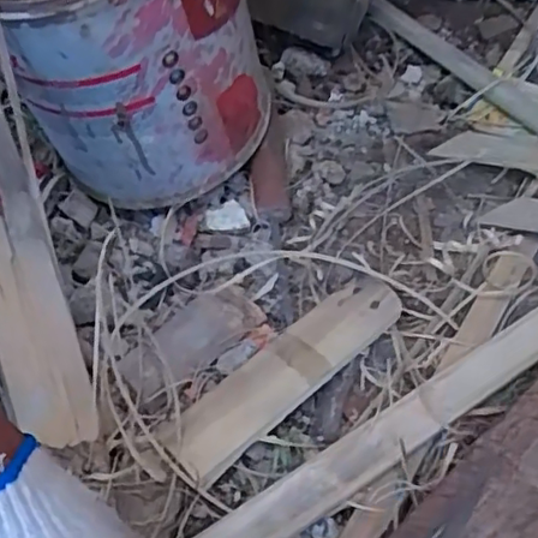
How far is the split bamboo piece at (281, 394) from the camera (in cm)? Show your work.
Endpoints: (181, 463), (386, 284)
True size ≈ 17.7 cm
Size in the image = √((386 − 181)² + (463 − 284)²) = 272 px
Focal length ≈ 690 px
Distance from the camera = focal length × true size / size in the image = 690 × 17.7 / 272 = 44.9 cm
